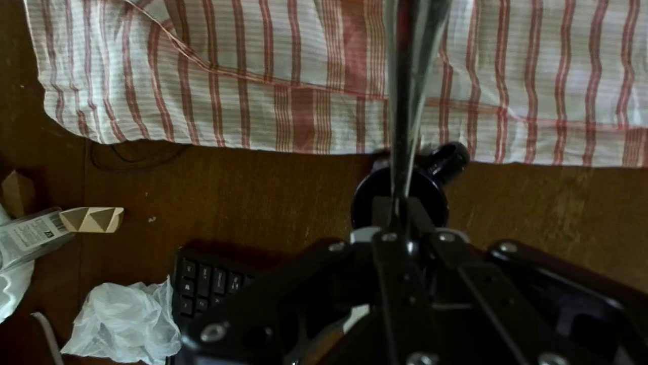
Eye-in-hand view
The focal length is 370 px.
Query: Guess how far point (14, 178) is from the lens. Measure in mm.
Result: 430 millimeters
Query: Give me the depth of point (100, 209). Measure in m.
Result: 0.439 meters
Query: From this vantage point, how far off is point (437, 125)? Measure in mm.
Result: 382 millimeters
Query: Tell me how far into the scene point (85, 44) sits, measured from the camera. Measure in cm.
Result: 39.3 centimeters
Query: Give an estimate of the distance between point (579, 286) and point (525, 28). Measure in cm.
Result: 32.4 centimeters
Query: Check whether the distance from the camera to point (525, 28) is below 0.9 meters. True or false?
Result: True
